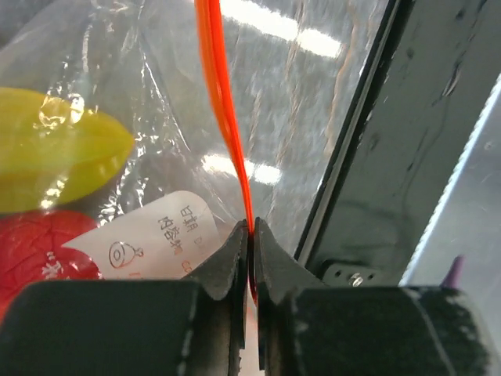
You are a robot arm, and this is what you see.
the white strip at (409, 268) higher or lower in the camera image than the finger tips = lower
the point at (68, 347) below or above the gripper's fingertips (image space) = below
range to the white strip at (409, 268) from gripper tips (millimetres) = 249
